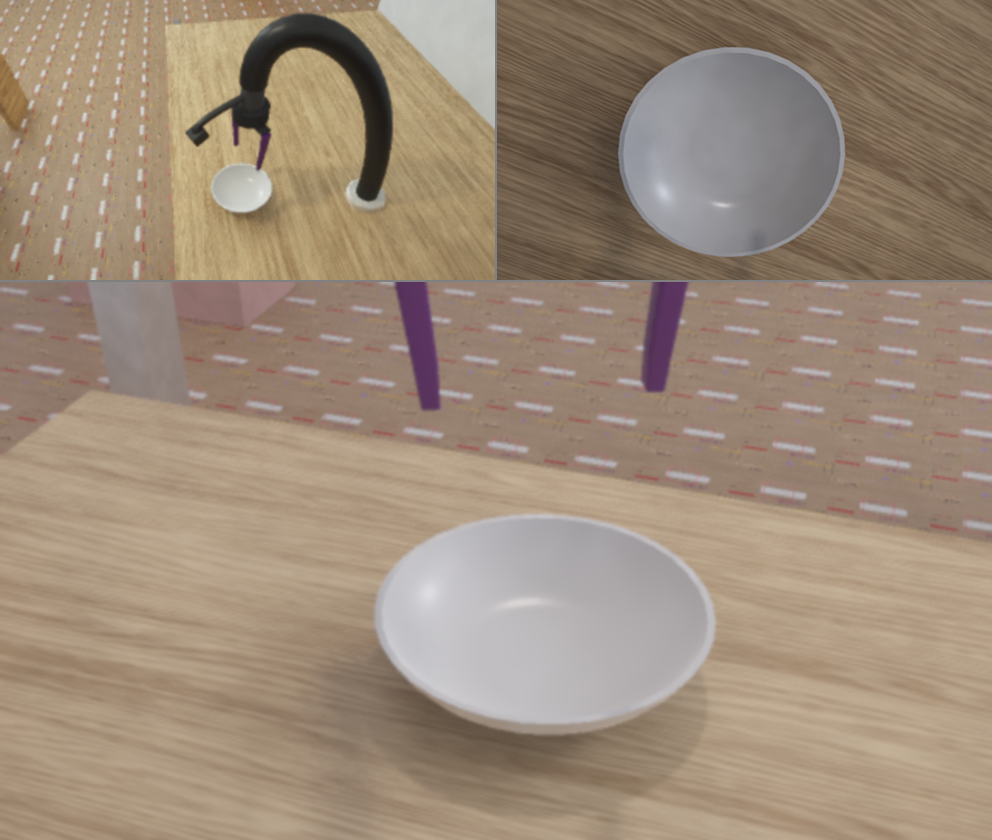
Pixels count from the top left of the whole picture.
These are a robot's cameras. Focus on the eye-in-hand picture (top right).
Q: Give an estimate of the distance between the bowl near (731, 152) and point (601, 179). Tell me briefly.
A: Straight line: 3.8 in.
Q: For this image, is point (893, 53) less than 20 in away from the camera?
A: Yep.
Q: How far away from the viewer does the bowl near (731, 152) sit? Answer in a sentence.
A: The depth is 10.7 in.
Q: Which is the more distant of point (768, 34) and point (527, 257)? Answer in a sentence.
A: I think point (527, 257).
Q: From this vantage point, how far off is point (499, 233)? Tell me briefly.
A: Looks like 11.3 in.
